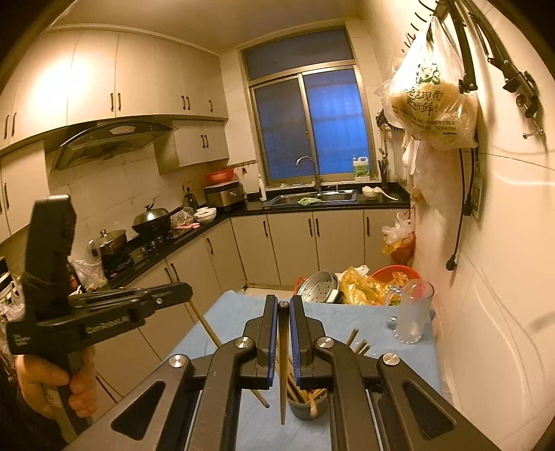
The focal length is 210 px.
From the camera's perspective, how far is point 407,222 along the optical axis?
3.531 feet

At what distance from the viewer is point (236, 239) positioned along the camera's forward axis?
73.76 inches

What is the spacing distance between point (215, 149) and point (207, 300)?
1448 mm

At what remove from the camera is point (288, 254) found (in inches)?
68.92

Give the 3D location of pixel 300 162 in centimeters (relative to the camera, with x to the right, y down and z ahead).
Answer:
(20.0, -82.8, 203.5)

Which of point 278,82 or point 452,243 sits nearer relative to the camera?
point 452,243

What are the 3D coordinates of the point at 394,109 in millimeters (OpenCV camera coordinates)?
(284, -338, 396)

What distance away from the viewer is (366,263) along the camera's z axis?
154.1 centimetres

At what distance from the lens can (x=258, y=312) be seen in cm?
65.2

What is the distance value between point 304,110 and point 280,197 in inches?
36.50

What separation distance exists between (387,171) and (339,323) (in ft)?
5.089

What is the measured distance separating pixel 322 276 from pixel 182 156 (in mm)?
1444

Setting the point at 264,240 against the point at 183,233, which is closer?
the point at 183,233

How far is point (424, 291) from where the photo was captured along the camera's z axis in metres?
0.398

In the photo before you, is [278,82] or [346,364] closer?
[346,364]

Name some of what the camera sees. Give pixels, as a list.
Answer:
- glass mug (412, 312)

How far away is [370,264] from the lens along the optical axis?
1.526m

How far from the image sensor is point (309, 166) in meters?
2.018
